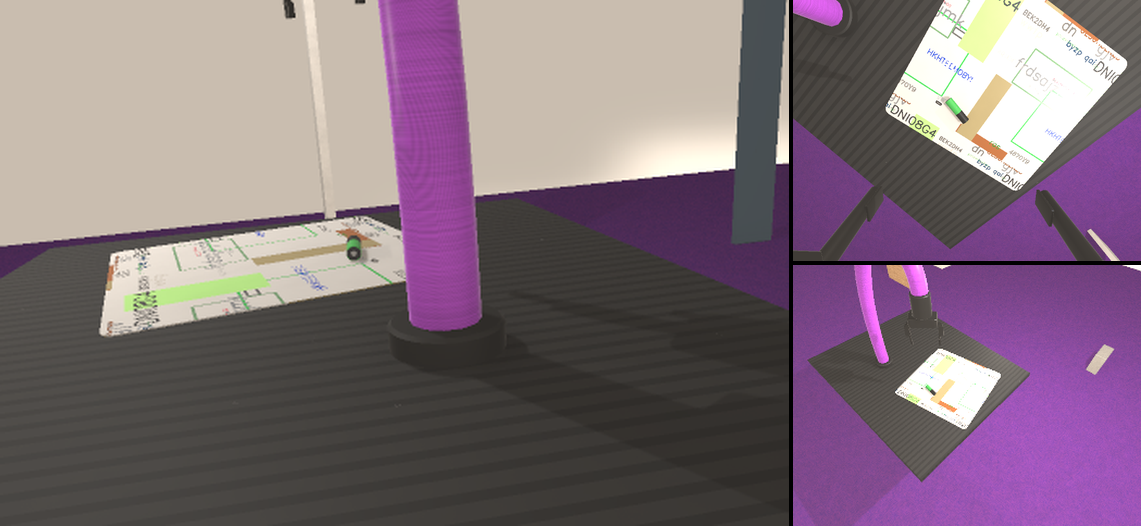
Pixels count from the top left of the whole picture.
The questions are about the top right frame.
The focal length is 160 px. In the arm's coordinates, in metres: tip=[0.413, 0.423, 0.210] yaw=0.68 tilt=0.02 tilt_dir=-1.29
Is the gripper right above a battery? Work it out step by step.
Battery: at (957, 110)
Spot straight below the gripper: (960, 109)
Gap right in the image ≈ -0.006 m
Gap up in the image ≈ 0.000 m
Image right, in the arm's axes = (cos(yaw), sin(yaw)) = (cos(0.68), sin(0.68)) = (0.778, 0.629)
Image up, in the arm's axes = (-sin(yaw), cos(yaw)) = (-0.629, 0.778)
Move = gap right × image right + gap up × image up = -0.006 × (0.778, 0.629) + 0.000 × (-0.629, 0.778) = (-0.005, -0.004) m
Goal = tip + move = (0.413, 0.423) + (-0.005, -0.004) = (0.408, 0.419) m
Distance to move = √((-0.005)² + (-0.004)²) = 0.006 m
Lined up (within 0.02 m)? 0.006 < 0.02, so yes
